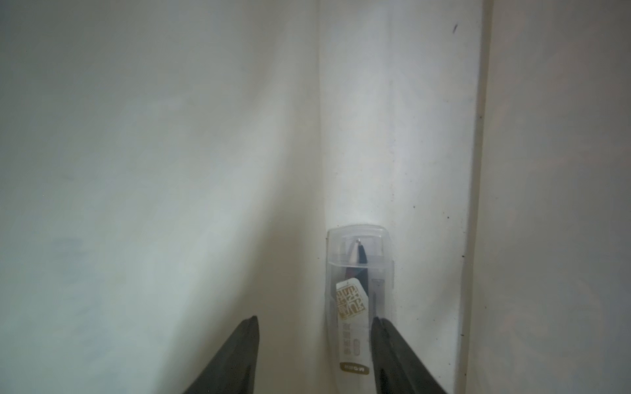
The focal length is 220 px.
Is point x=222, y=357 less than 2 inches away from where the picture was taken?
Nope.
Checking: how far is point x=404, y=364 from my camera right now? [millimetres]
About 66 millimetres.
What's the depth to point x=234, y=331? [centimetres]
About 8.1 centimetres.
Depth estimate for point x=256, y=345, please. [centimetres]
About 9.2 centimetres.
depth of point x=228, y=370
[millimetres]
About 65 millimetres.
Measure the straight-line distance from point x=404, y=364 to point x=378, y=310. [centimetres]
About 14.8 centimetres.
